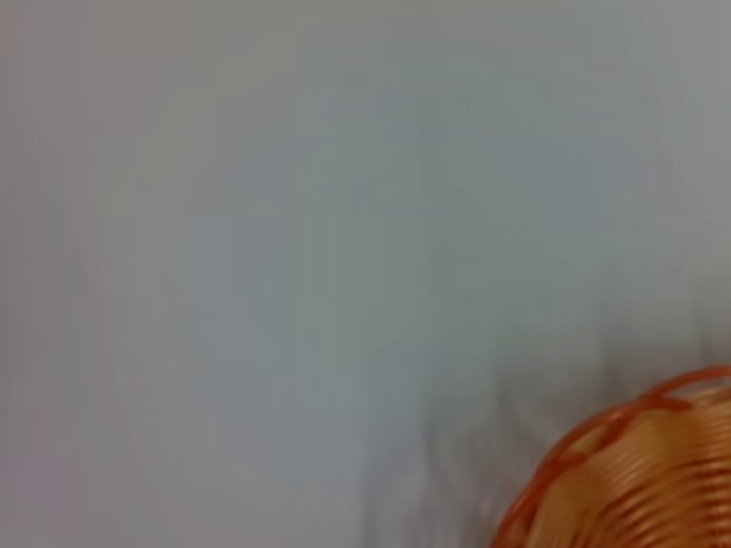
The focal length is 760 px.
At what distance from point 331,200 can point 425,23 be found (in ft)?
0.186

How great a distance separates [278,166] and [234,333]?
0.047 meters

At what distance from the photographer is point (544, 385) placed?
194 mm

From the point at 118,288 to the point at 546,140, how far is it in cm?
12.2

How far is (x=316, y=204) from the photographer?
20.8 cm

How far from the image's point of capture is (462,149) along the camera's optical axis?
0.207 metres

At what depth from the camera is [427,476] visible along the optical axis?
19.2 cm

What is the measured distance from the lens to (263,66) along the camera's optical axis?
0.709ft

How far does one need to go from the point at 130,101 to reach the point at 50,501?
0.110m

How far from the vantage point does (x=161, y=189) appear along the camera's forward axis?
21.3cm

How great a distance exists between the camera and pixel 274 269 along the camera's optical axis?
0.206 metres

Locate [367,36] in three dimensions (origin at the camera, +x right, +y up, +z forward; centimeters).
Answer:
(0.1, 6.6, 21.5)

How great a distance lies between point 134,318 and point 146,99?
0.204 ft

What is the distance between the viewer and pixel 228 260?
207 mm

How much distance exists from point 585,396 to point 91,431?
12.8 centimetres

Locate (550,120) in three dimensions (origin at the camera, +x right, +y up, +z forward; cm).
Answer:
(5.0, 4.2, 20.7)

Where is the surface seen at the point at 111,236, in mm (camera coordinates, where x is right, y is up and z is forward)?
(-69, 10, 212)

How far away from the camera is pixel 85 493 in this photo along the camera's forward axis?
200 mm
